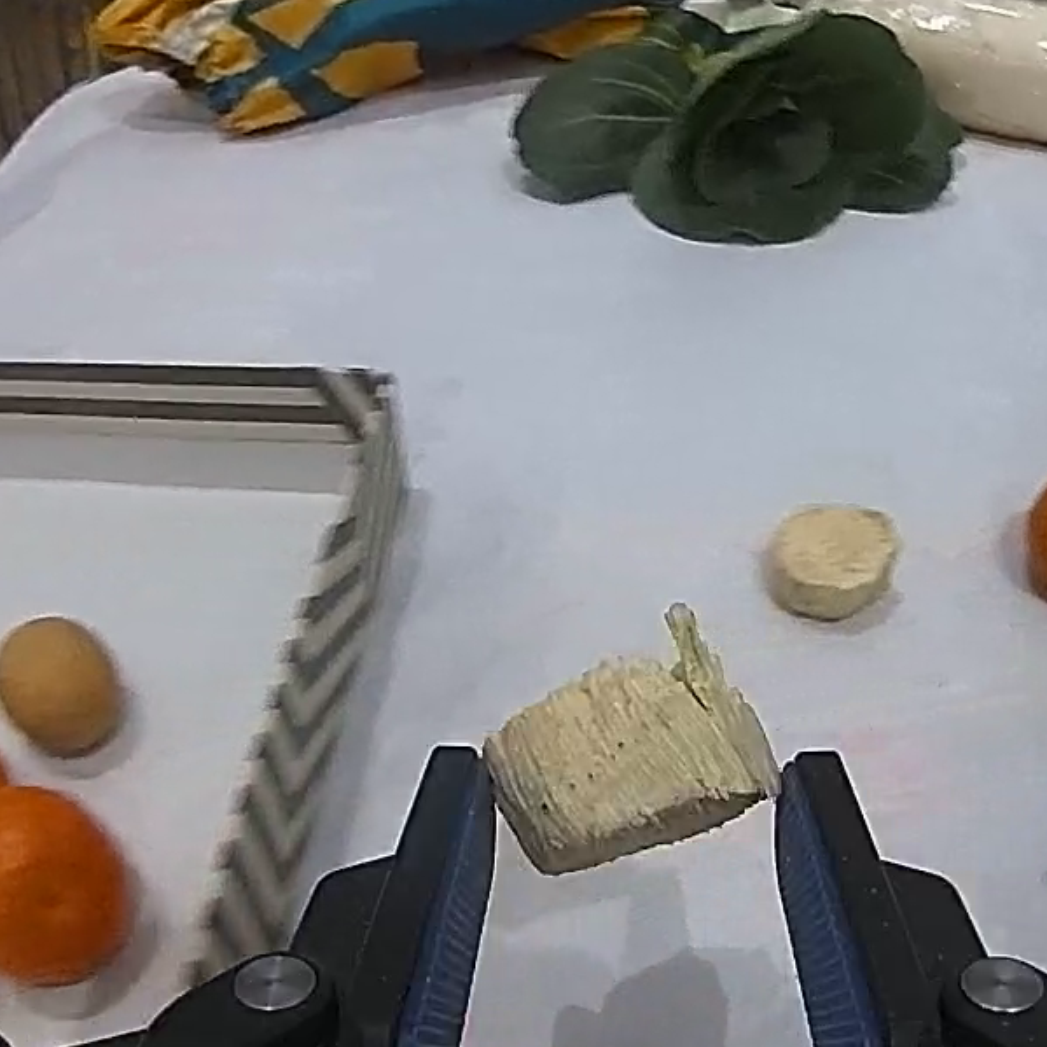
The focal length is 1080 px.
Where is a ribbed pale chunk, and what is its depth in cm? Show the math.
Location: (628, 769)
Edges: (512, 832), (737, 691)
Span in pixels = √((737 - 512)² + (832 - 691)²) = 266 px
True span ≈ 2.9 cm
Depth = focal length × true span / span in pixels = 1080 × 2.9 / 266 = 11.8 cm
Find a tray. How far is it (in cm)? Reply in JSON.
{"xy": [312, 682], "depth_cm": 18.5}
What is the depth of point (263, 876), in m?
0.157
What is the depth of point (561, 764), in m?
0.113
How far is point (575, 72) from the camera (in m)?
0.379
